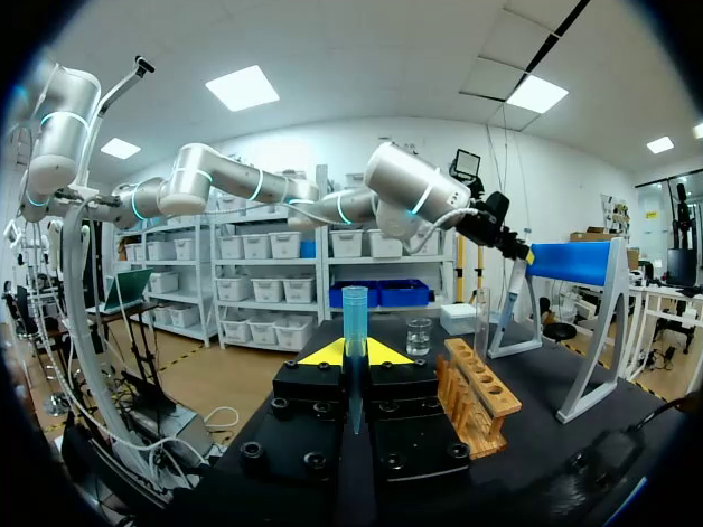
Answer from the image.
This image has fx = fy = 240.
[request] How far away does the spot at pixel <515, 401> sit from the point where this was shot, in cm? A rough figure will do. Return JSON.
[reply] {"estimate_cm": 19}
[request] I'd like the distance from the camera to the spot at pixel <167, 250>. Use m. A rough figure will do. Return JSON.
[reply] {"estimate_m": 2.35}
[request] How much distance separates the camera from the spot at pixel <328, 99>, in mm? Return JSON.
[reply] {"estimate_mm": 2077}
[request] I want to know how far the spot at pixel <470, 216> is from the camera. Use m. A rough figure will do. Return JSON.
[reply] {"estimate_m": 0.38}
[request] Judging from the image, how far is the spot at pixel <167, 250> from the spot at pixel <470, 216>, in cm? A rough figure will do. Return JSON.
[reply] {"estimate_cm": 324}
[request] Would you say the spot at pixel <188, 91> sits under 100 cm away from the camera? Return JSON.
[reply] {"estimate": false}
